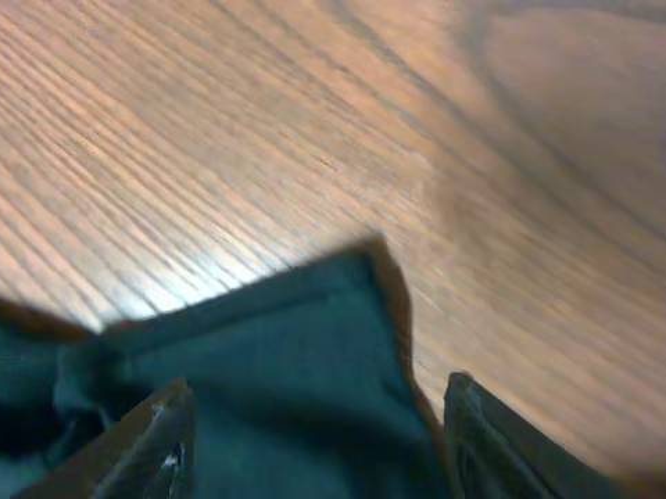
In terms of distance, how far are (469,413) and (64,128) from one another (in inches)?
8.99

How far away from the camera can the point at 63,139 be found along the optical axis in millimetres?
219

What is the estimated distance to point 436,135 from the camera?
188 mm

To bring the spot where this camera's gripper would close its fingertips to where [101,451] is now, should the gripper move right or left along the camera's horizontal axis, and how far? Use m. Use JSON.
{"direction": "left", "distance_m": 0.029}

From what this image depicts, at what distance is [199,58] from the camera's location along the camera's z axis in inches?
8.08

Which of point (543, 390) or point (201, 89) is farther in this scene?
point (201, 89)

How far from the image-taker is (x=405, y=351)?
0.635 ft

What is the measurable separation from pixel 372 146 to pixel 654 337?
0.133m

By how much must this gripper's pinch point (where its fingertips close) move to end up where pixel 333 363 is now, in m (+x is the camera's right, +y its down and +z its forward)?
(0.004, 0.016, 0.103)

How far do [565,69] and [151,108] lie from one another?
0.591ft

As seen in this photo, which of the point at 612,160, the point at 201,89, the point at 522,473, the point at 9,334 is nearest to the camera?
the point at 522,473

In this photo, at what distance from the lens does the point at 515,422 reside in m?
0.072

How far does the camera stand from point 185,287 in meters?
0.210

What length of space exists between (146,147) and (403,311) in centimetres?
14.2

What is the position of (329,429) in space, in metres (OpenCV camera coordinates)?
(-0.002, 0.079, 0.197)

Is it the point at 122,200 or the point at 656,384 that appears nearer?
the point at 656,384

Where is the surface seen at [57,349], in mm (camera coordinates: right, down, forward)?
(-137, 50, 218)

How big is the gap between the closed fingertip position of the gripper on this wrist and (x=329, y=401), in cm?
10.8

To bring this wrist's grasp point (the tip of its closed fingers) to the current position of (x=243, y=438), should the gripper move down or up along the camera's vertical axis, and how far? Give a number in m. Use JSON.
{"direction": "down", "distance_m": 0.052}

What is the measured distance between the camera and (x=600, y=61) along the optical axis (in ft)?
0.579

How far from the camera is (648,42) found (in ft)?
0.569

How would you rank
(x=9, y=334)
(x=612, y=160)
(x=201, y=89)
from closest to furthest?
(x=612, y=160)
(x=201, y=89)
(x=9, y=334)

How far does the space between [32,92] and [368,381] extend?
0.716 ft

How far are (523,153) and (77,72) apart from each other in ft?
0.694

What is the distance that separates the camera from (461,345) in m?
0.189

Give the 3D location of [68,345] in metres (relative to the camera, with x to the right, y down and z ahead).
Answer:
(-0.131, 0.048, 0.218)
